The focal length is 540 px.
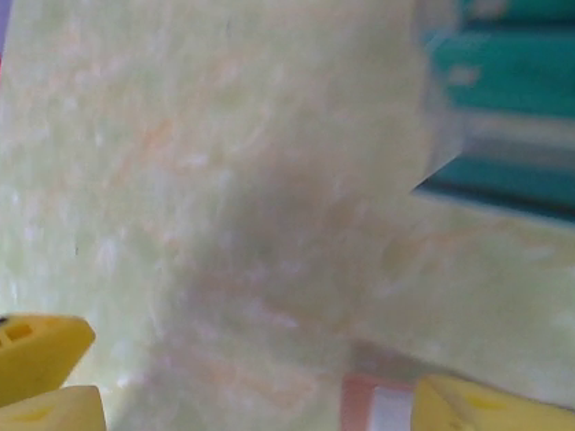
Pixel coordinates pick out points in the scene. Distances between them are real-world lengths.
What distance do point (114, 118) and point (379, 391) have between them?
27.8 cm

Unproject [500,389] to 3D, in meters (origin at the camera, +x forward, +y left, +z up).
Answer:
(0.243, -0.093, -0.076)

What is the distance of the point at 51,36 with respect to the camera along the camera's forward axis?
0.467 m

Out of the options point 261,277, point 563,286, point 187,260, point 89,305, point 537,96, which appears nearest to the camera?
point 537,96

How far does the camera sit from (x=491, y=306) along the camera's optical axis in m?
0.246

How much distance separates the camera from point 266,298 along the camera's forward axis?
316 mm

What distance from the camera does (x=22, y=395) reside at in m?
0.223

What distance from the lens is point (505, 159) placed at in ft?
0.802

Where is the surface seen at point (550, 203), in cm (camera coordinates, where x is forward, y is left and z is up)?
(20.0, -9.5, 0.4)

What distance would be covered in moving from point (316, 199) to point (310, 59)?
0.081 metres

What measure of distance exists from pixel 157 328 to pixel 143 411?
0.059 metres

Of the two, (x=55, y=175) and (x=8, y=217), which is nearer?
(x=55, y=175)

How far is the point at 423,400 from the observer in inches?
3.60

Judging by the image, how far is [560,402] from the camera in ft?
0.754

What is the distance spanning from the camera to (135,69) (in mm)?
396

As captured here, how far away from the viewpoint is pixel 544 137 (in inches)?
9.35

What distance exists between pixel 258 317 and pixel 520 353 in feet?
0.465

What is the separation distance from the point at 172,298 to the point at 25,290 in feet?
0.628

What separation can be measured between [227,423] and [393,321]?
12.9cm

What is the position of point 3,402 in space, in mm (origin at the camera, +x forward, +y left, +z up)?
(217, 119, -79)

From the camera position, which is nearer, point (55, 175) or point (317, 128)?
point (317, 128)

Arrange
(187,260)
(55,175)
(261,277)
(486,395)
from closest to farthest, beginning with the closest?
(486,395), (261,277), (187,260), (55,175)

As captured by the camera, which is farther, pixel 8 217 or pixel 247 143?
pixel 8 217
